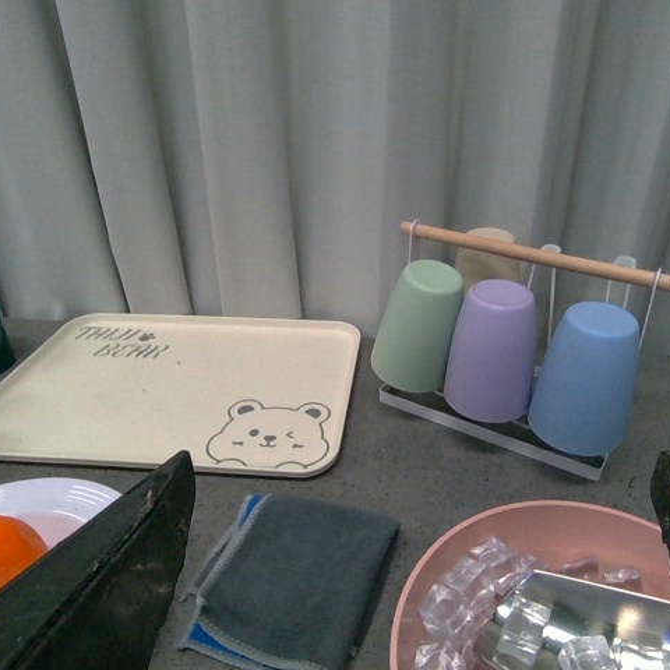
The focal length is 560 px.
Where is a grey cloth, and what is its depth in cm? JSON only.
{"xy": [286, 589], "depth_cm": 38.1}
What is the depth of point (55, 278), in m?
0.721
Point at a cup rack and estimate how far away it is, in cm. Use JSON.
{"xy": [512, 436], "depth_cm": 51.8}
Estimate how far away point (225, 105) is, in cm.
56.9
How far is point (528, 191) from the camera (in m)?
0.600
